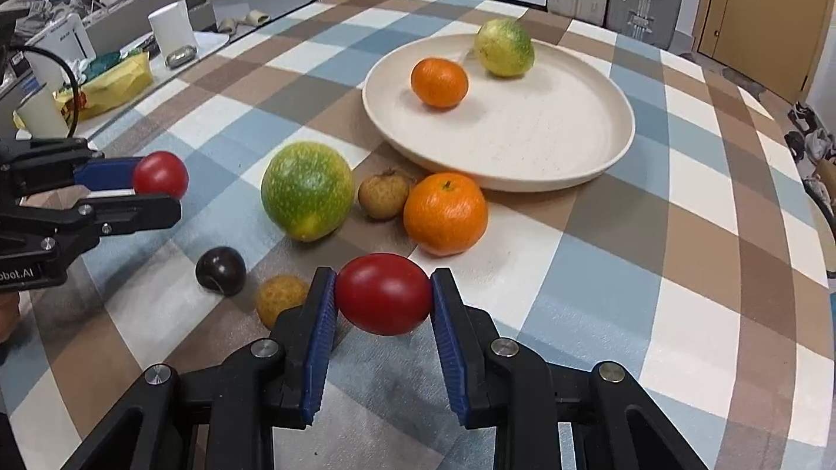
[INFO] estimated width of the speckled green fruit at 307,179: 5 cm
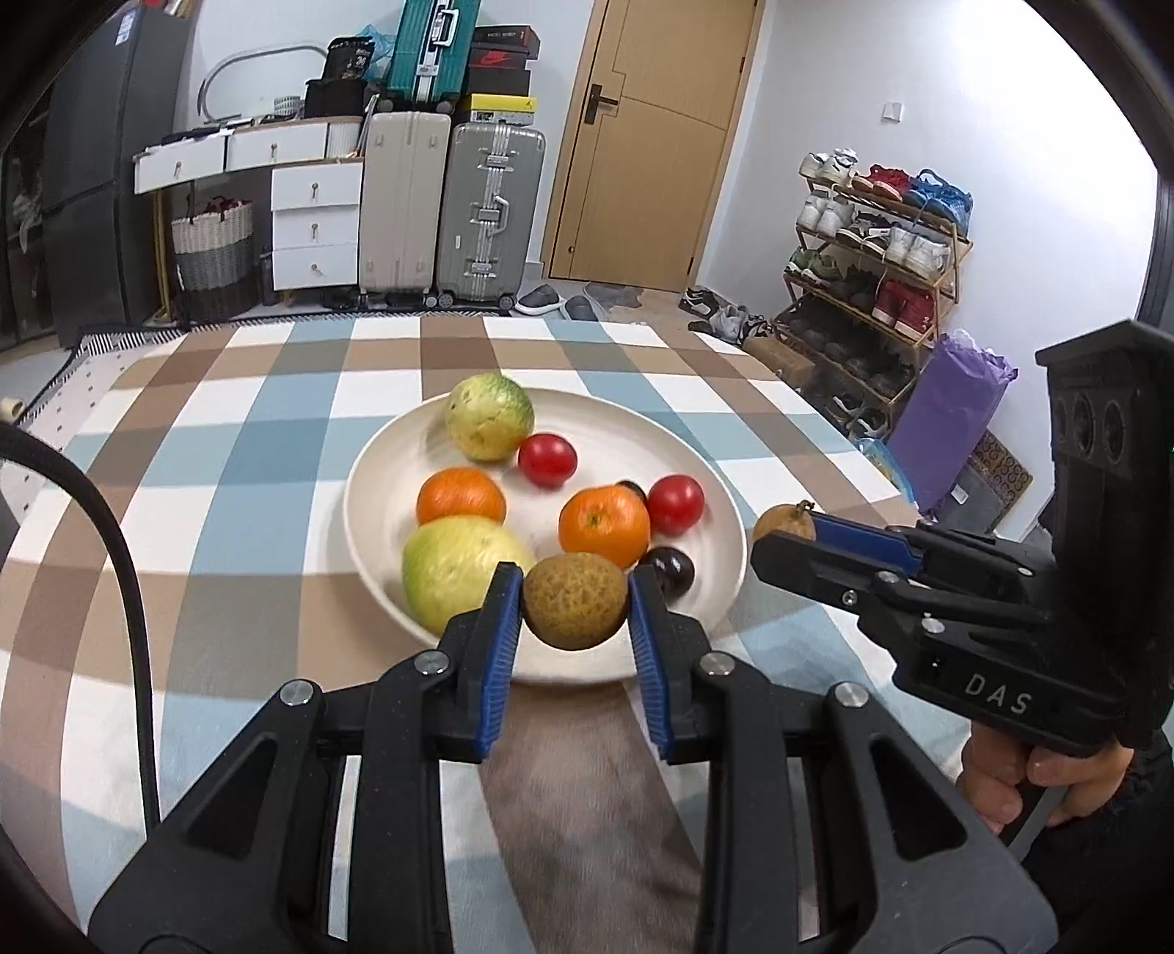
[INFO] estimated width of the small round brown-speckled fruit at 577,594: 3 cm
